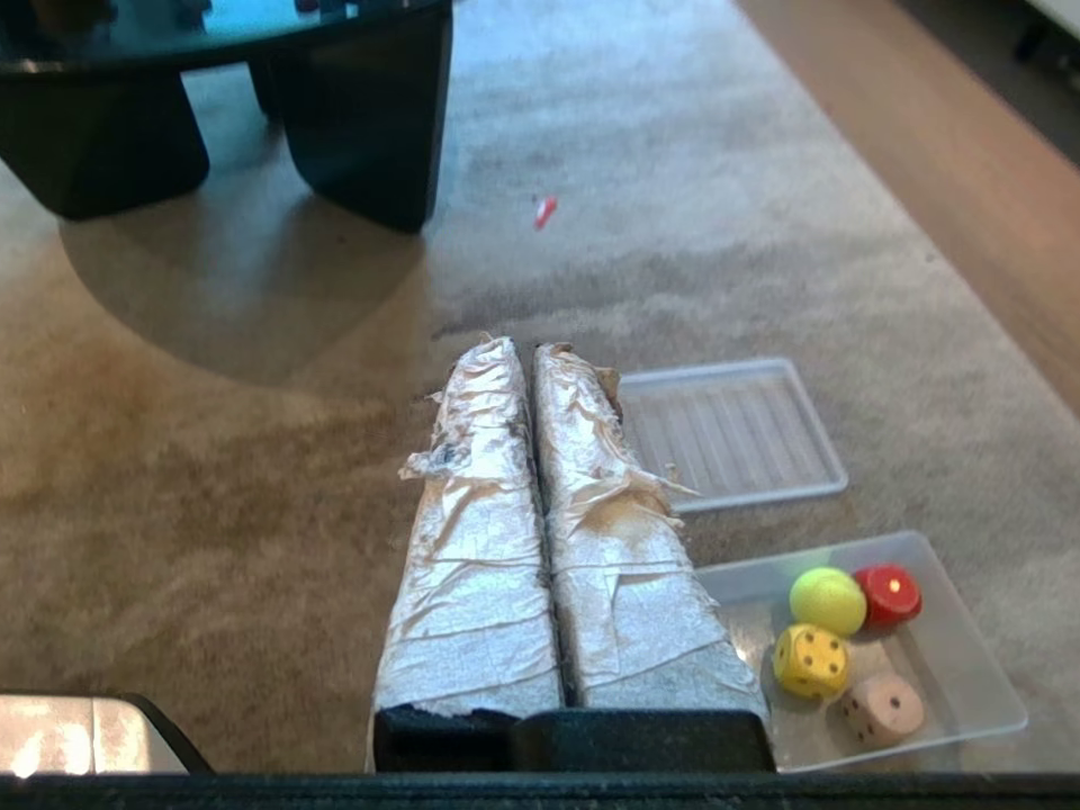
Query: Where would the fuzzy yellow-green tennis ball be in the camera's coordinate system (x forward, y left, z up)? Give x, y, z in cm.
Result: (67.2, -34.1, -17.4)
